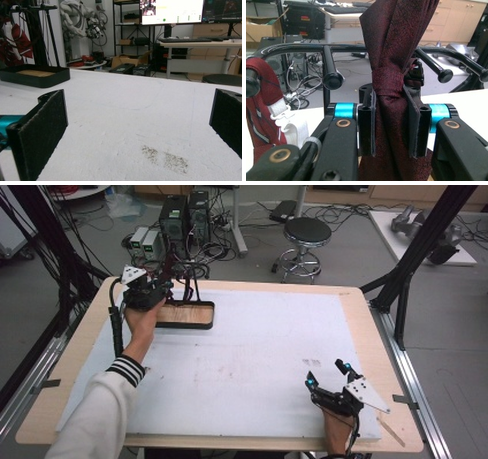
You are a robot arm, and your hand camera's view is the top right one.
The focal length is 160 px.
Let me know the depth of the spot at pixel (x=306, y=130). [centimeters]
About 12.8 cm from the camera.
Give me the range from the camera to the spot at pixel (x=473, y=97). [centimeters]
Maybe 46.5 cm.
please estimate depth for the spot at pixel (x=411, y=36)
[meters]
0.079 m.
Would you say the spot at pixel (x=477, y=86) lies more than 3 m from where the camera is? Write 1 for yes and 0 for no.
0
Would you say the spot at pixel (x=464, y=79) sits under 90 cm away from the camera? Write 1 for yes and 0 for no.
0
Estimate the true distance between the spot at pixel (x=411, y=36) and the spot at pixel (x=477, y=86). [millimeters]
Just about 1521 mm.
